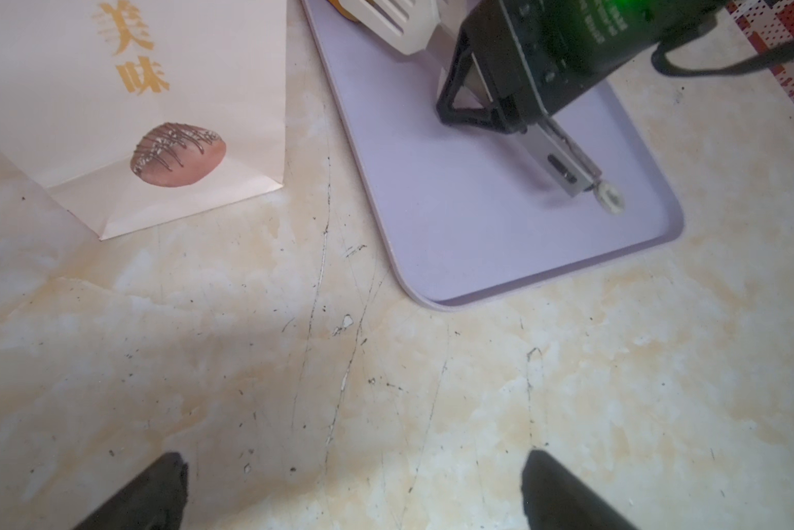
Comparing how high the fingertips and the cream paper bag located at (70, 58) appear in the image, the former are lower.
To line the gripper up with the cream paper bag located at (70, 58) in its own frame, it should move 9.1 cm left and 9.6 cm up.
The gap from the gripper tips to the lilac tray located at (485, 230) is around 20.0 cm.
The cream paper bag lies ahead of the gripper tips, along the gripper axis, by 7.0 cm.
